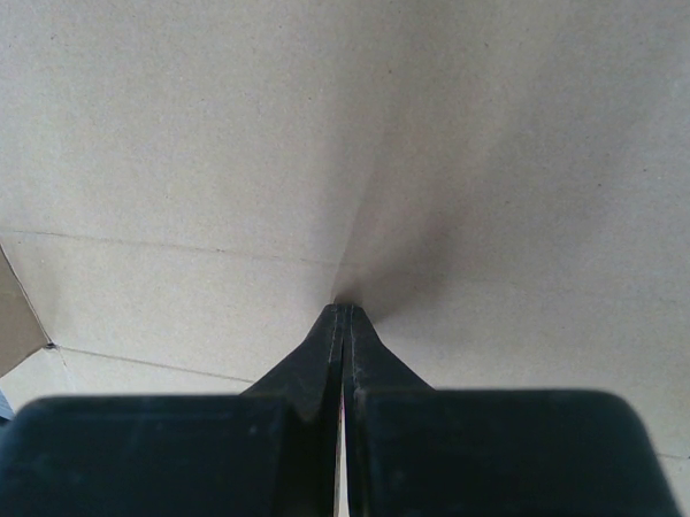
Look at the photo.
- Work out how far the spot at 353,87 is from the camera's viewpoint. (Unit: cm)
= 11.0
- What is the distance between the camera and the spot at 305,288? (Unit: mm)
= 146
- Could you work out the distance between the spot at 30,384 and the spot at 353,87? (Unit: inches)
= 8.8
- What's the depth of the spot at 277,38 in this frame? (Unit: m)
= 0.108
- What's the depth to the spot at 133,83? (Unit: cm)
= 12.4
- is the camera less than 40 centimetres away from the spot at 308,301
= Yes.
